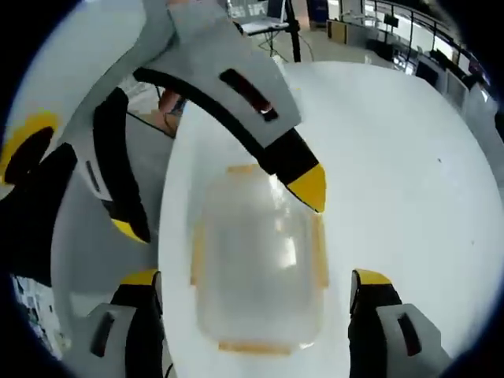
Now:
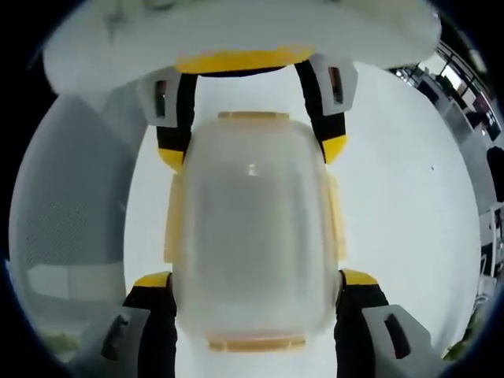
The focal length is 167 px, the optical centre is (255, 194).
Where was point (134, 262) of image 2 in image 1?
[169, 289]
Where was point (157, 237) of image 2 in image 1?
[187, 268]
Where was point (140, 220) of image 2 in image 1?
[172, 255]
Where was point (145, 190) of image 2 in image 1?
[173, 231]
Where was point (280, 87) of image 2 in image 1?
hidden
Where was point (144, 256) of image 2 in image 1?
[178, 284]
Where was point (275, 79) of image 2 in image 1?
hidden
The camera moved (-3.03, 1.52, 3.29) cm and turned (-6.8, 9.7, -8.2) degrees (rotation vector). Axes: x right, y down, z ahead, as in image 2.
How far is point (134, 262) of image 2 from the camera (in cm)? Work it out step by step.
In image 1: (169, 289)
Lens distortion: too large to triangulate
Estimated depth ≈ 15.4 cm
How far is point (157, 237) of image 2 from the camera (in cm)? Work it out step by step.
In image 1: (187, 268)
Lens distortion: too large to triangulate
Estimated depth ≈ 16.6 cm
